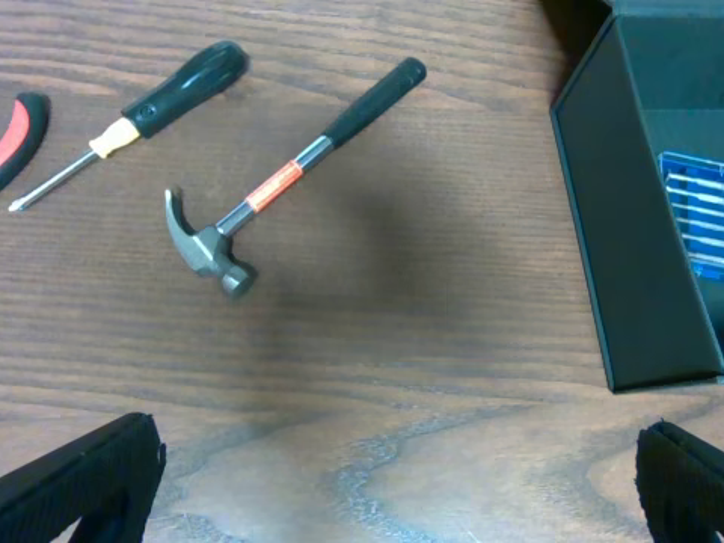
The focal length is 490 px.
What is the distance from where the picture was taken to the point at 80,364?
24.8 cm

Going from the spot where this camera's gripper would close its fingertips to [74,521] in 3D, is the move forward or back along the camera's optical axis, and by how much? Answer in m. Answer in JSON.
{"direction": "back", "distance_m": 0.020}

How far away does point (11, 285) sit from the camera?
259 millimetres

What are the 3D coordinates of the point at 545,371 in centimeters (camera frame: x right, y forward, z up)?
(9.8, 25.3, -5.3)

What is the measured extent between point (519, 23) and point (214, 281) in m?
0.262

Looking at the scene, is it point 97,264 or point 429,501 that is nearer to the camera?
point 429,501

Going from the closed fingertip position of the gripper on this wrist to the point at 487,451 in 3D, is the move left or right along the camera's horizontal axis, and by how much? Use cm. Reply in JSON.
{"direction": "right", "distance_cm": 5.6}

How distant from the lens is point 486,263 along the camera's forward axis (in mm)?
271

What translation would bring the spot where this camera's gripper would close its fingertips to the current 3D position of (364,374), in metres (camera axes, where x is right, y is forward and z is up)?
(-0.005, 0.155, -0.018)

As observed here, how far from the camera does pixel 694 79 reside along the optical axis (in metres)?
0.279

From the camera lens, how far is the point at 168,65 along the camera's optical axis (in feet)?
1.001

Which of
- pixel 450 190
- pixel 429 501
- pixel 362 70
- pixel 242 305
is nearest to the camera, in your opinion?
pixel 429 501

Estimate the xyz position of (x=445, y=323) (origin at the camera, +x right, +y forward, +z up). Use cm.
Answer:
(4.5, 25.9, -2.8)

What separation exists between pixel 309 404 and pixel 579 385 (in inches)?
5.56

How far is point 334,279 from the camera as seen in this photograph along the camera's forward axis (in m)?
0.265

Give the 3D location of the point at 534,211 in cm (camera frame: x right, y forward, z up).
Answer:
(10.2, 28.2, 3.5)

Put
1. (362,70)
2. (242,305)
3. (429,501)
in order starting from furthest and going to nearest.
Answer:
(362,70) → (242,305) → (429,501)

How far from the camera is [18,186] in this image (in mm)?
276

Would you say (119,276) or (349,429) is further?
(119,276)

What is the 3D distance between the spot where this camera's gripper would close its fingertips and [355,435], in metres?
0.153

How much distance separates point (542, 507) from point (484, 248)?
0.448 feet

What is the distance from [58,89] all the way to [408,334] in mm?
246

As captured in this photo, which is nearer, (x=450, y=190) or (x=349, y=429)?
(x=349, y=429)

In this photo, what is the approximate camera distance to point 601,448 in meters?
0.241

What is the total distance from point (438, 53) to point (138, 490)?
0.992 ft

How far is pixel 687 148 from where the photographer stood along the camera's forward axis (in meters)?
0.297

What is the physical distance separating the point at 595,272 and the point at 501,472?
119 millimetres
